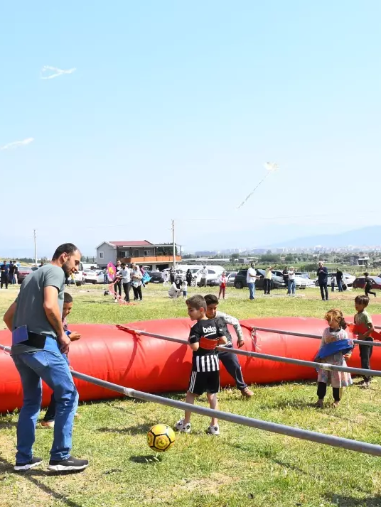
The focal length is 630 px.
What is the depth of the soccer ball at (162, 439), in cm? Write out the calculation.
Endpoints: (161, 423), (161, 452)
True span ≈ 26.6 cm
Span in the image = 452 - 423 = 29 px
Depth = focal length * true span / span in the image = 630 * 26.6 / 29 = 577.9 cm
